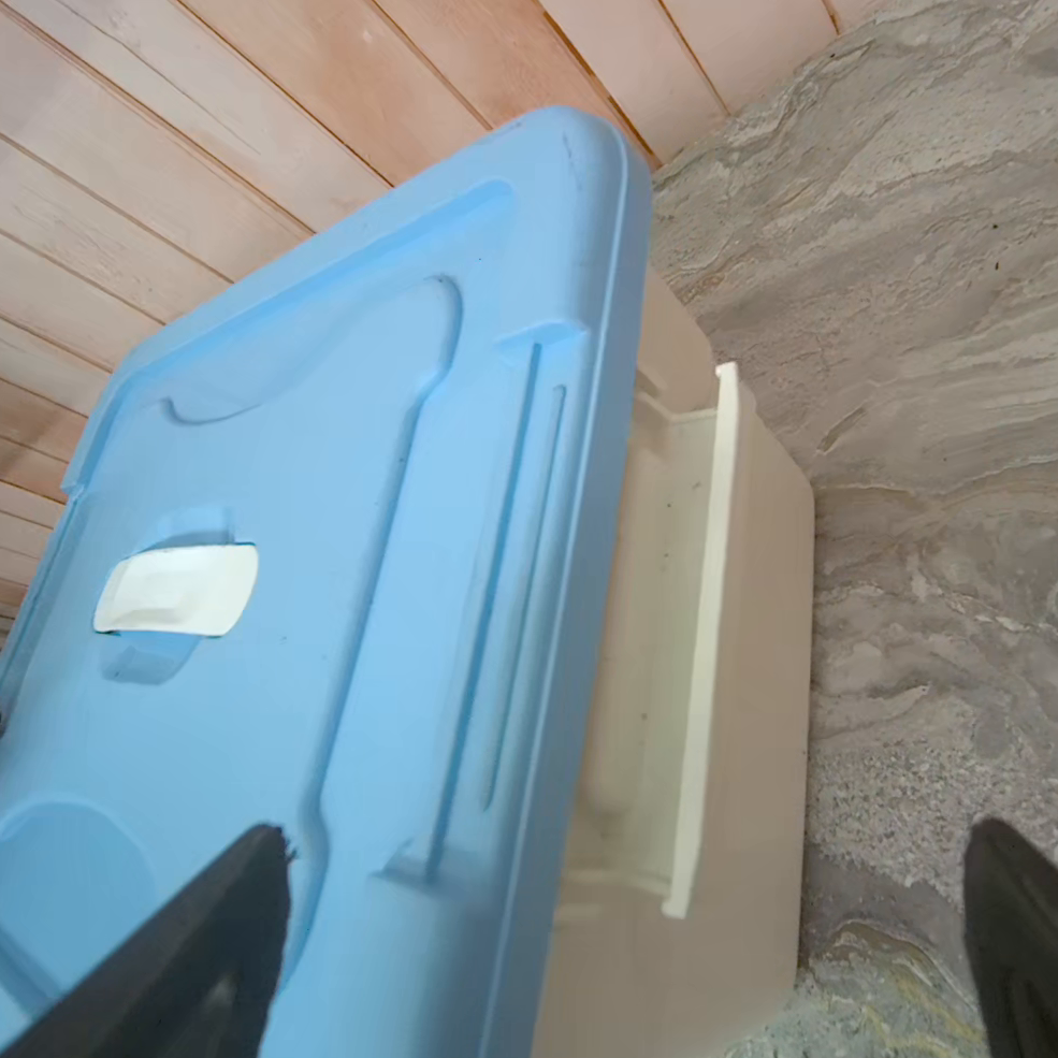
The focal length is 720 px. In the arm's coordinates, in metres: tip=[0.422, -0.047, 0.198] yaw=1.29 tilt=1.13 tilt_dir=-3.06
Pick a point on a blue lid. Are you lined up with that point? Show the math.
Blue lid: at (375, 417)
Spot straight below the gripper: (974, 886)
Error right in the image ≈ -0.078 m
Error up in the image ≈ 0.098 m
Image right, in the arm's axes = (cos(yaw), sin(yaw)) = (cos(1.29), sin(1.29)) = (0.277, 0.961)
Image up, in the arm's axes = (-sin(yaw), cos(yaw)) = (-0.961, 0.277)
Move = error right * image right + error up * image up = -0.078 * (0.277, 0.961) + 0.098 * (-0.961, 0.277) = (-0.116, -0.048) m
Goal = tip + move = (0.422, -0.047) + (-0.116, -0.048) = (0.306, -0.095) m
Distance to move = sqrt((-0.116)^2 + (-0.048)^2) = 0.126 m
Lined up (within 0.02 m)? 0.126 >= 0.02, so no
